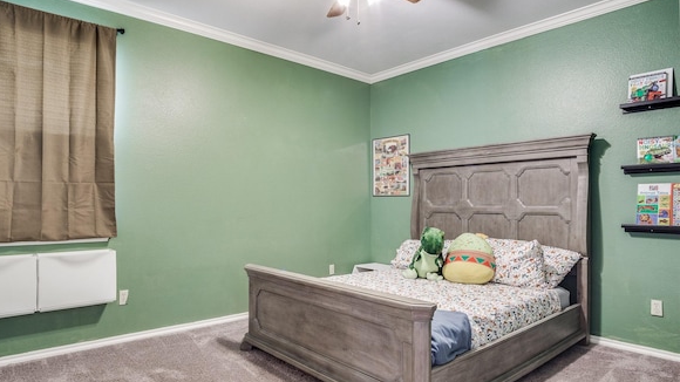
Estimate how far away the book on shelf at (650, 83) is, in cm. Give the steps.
Edges: (627, 88), (673, 82)
Physical size ≈ 33.6 cm
Size in pixels = √((673 − 627)² + (88 − 82)²) = 46 px
Focal length ≈ 410 px
Depth = focal length × physical size ÷ size in pixels = 410 × 33.6 ÷ 46 = 299.5 cm
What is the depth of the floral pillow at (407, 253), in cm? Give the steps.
Edges: (412, 239), (397, 268)
Physical size ≈ 31.4 cm
Size in pixels = √((412 − 397)² + (268 − 239)²) = 33 px
Depth = focal length × physical size ÷ size in pixels = 410 × 31.4 ÷ 33 = 390.1 cm
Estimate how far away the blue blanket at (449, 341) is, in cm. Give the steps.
Edges: (441, 309), (441, 365)
Physical size ≈ 28.5 cm
Size in pixels = 365 − 309 = 56 px
Depth = focal length × physical size ÷ size in pixels = 410 × 28.5 ÷ 56 = 208.7 cm
